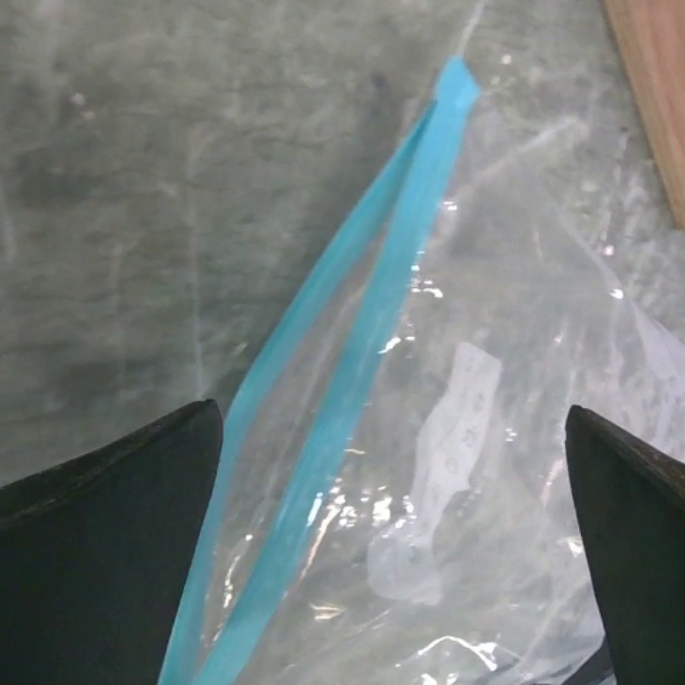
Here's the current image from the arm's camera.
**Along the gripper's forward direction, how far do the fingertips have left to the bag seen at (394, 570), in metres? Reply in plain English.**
Around 0.017 m to go.

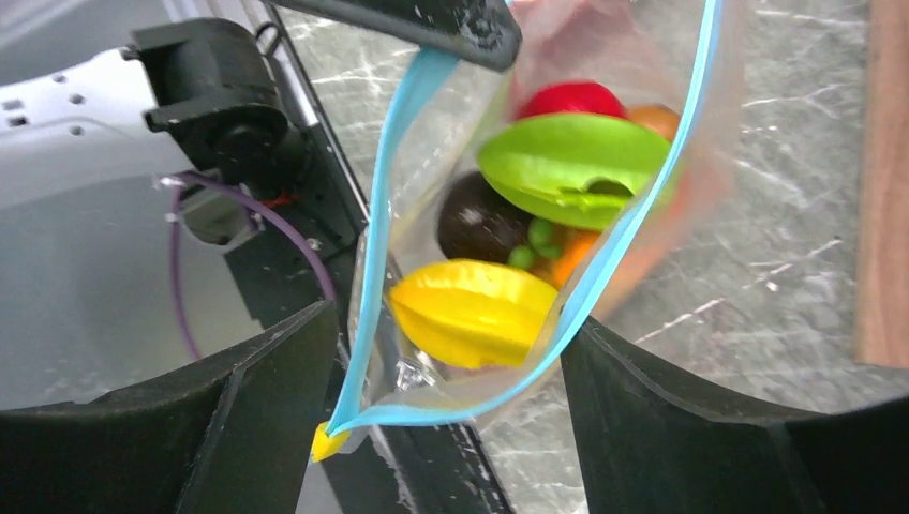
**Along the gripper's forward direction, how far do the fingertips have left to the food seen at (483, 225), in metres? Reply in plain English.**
Around 0.103 m to go.

